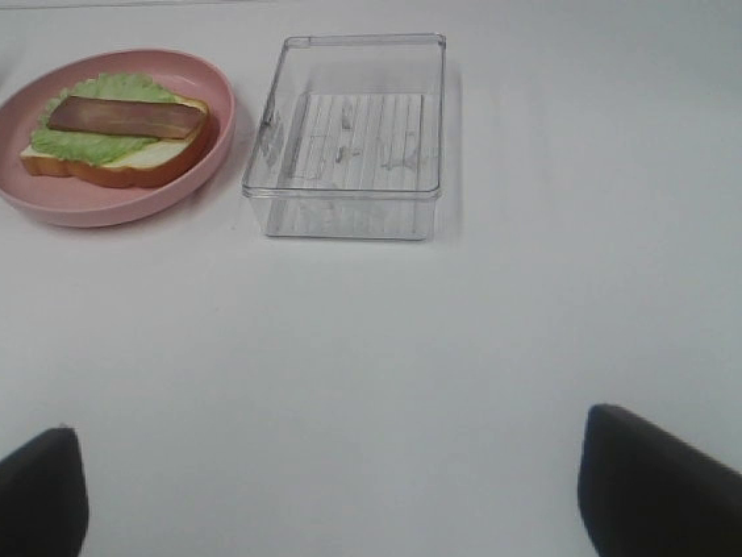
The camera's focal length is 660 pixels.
I'd like the distance from the camera to the bread slice at (161, 161). [centimetres] Roughly is fine.
Answer: 50 cm.
For alignment with the bread slice at (161, 161), is a rightward move of the end effector required? Yes or no?
Answer: No.
